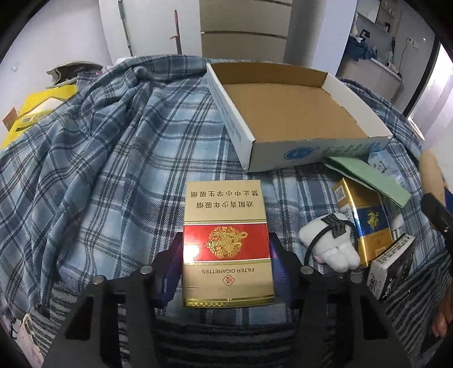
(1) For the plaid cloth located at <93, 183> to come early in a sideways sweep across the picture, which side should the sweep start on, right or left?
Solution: Left.
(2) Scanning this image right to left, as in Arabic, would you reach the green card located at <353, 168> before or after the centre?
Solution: Before.
